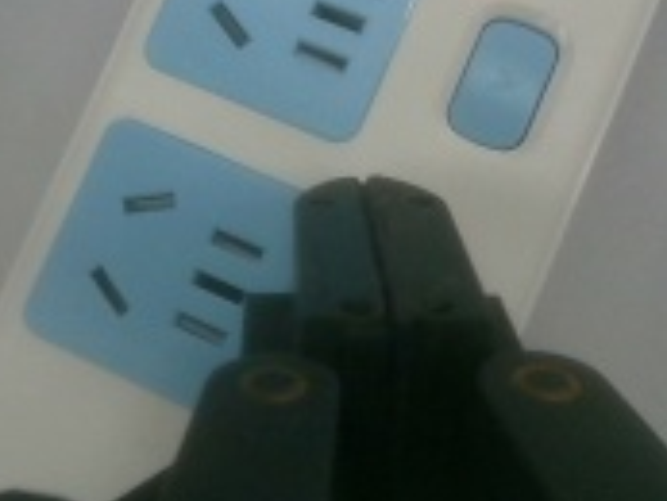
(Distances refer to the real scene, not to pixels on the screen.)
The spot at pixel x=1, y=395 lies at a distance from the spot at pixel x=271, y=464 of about 3 inches.
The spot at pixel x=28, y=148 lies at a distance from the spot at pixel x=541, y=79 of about 4 inches.
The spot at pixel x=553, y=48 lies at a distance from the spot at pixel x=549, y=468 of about 3 inches.
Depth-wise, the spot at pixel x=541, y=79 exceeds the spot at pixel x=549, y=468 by 2 inches.
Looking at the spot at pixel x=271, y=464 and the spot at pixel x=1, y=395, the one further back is the spot at pixel x=1, y=395.
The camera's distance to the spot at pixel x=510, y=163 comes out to 5 inches.
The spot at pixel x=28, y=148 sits 6 inches from the camera.
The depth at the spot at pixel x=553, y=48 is 5 inches.
